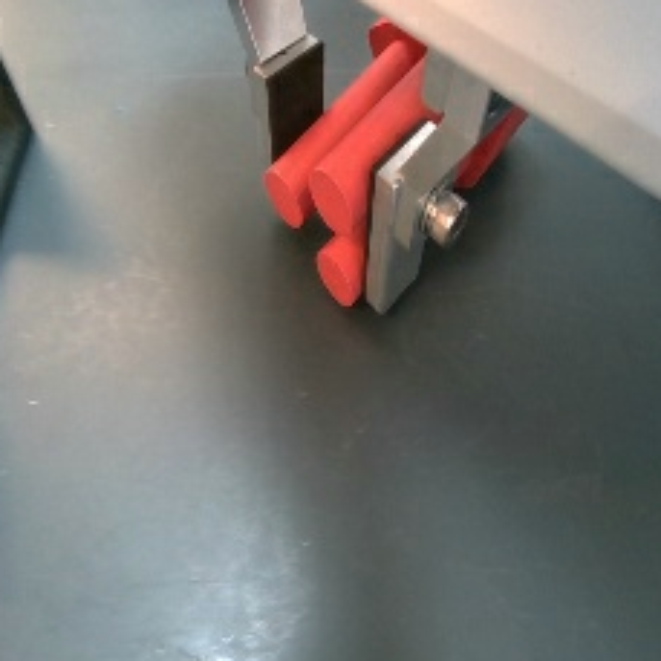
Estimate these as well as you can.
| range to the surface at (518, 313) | 14.9 centimeters |
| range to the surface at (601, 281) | 15.6 centimeters |
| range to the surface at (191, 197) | 16.4 centimeters |
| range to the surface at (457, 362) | 14.1 centimeters |
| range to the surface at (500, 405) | 13.6 centimeters |
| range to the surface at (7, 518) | 11.6 centimeters |
